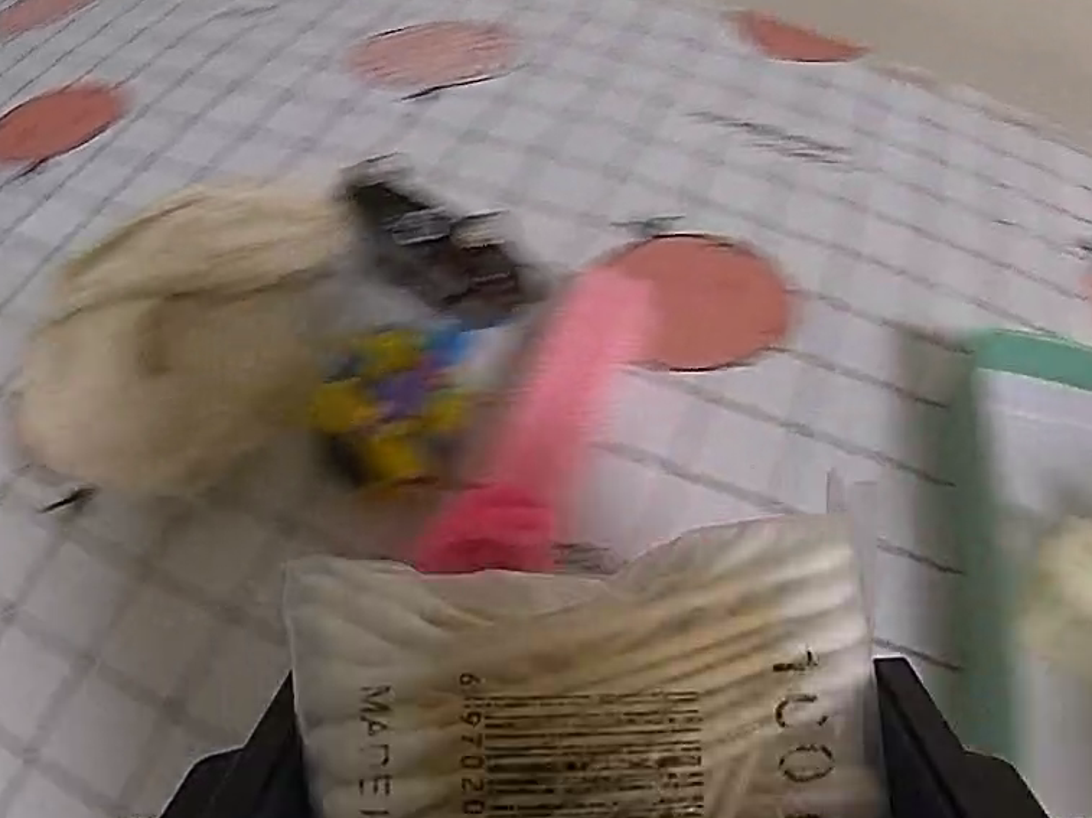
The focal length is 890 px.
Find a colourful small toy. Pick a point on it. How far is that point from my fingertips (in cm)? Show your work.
Where the fingertips would meet: pixel (594, 676), depth ≈ 13.1 cm
Colourful small toy: pixel (395, 411), depth ≈ 20.5 cm
Forward = object depth − fingertip depth = 20.5 − 13.1 = 7.4 cm
Right of the fingertips ≈ -4.7 cm
Down from the fingertips ≈ -4.3 cm
Total distance = √(forward² + right² + down²) = √(7.4² + (-4.7)² + (-4.3)²) = 9.8 cm
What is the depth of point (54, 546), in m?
0.210
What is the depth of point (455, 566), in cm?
19.5
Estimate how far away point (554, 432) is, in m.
0.222
